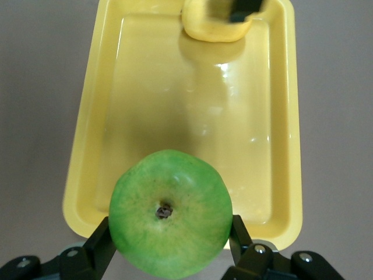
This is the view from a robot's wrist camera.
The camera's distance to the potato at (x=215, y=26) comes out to 285 millimeters.
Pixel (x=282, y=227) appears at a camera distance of 239 millimeters.
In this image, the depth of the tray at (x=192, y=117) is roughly 292 millimeters.
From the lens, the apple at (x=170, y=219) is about 123 millimeters away.
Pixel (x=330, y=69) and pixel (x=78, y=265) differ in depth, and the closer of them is pixel (x=78, y=265).
